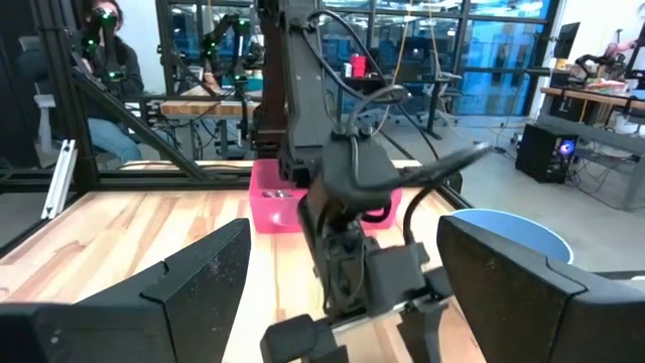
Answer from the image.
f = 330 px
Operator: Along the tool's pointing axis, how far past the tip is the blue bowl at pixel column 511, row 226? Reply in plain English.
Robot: The axial distance from the jaws to the blue bowl at pixel column 511, row 226 is 0.314 meters.
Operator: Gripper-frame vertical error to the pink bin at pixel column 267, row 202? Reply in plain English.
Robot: The up/down offset of the pink bin at pixel column 267, row 202 from the tool axis, in the gripper's own frame, is 0.158 meters down.
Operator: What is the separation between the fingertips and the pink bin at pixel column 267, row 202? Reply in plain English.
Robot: Right now, the pink bin at pixel column 267, row 202 is 0.413 meters from the gripper tips.
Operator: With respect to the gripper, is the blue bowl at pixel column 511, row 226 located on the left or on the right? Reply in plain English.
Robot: From the hand's current position, the blue bowl at pixel column 511, row 226 is to the right.
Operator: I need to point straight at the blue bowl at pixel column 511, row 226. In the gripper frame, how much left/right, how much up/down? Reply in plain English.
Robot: Aligning the claw with the blue bowl at pixel column 511, row 226 in the tool frame takes 0.258 meters right and 0.170 meters down.
